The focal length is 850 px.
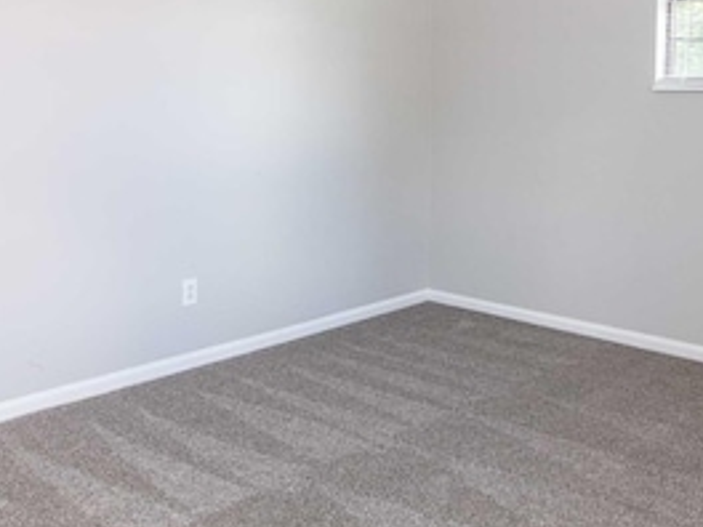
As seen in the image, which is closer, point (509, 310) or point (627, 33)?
point (627, 33)

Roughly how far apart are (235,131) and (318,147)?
23.3 inches

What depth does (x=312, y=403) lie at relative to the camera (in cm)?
375

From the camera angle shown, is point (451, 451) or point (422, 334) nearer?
point (451, 451)

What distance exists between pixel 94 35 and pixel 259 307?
164 cm

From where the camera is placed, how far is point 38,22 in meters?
3.36

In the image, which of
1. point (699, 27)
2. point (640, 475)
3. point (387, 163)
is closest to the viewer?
point (640, 475)

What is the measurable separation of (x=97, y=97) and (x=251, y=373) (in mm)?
1463

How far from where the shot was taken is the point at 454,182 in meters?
5.25

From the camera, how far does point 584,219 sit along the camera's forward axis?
15.2 ft

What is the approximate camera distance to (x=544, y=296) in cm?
491

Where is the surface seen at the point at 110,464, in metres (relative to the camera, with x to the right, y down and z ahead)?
(-0.85, 0.69, 3.15)

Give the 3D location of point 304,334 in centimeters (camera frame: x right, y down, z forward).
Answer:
(-25, 36, 473)

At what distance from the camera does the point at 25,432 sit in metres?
3.43

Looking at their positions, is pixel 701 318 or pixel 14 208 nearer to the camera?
pixel 14 208

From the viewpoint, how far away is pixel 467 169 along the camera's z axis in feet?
16.9

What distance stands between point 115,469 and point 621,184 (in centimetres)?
285

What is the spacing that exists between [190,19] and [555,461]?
8.12 feet

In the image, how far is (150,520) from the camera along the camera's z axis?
2765 millimetres

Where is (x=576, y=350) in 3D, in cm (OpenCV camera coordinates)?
(116, 43, 448)

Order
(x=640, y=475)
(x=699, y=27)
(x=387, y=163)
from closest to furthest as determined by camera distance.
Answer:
(x=640, y=475), (x=699, y=27), (x=387, y=163)

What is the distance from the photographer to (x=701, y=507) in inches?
112

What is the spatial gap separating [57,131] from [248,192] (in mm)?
1092
